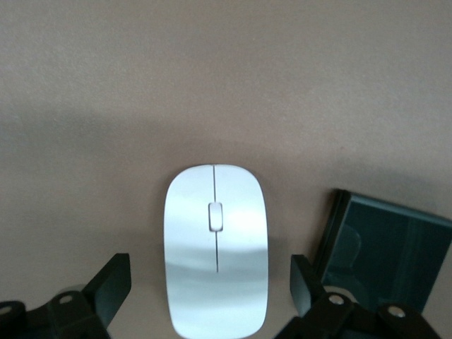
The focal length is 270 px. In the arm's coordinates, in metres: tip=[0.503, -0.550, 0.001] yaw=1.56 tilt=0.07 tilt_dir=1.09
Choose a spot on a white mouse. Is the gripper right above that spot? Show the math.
White mouse: pixel (215, 247)
Going straight down, the gripper lands at: (211, 276)
Gap right in the image ≈ 0.004 m
Gap up in the image ≈ 0.022 m
Image right, in the arm's axes = (cos(yaw), sin(yaw)) = (cos(1.56), sin(1.56)) = (0.011, 1.000)
Image up, in the arm's axes = (-sin(yaw), cos(yaw)) = (-1.000, 0.011)
Move = gap right * image right + gap up * image up = 0.004 * (0.011, 1.000) + 0.022 * (-1.000, 0.011) = (-0.022, 0.004) m
Target = tip + move = (0.503, -0.550) + (-0.022, 0.004) = (0.481, -0.546) m
Length of the move = sqrt((-0.022)^2 + 0.004^2) = 0.022 m
Lined up (within 0.02 m)? 0.022 >= 0.02, so no
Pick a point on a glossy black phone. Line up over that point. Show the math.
Glossy black phone: pixel (385, 250)
Going straight down, the gripper lands at: (211, 276)
Gap right in the image ≈ 0.105 m
Gap up in the image ≈ 0.014 m
Image right, in the arm's axes = (cos(yaw), sin(yaw)) = (cos(1.56), sin(1.56)) = (0.011, 1.000)
Image up, in the arm's axes = (-sin(yaw), cos(yaw)) = (-1.000, 0.011)
Move = gap right * image right + gap up * image up = 0.105 * (0.011, 1.000) + 0.014 * (-1.000, 0.011) = (-0.013, 0.105) m
Target = tip + move = (0.503, -0.550) + (-0.013, 0.105) = (0.490, -0.445) m
Length of the move = sqrt((-0.013)^2 + 0.105^2) = 0.106 m
Lined up already (within 0.02 m)? 0.106 >= 0.02, so no
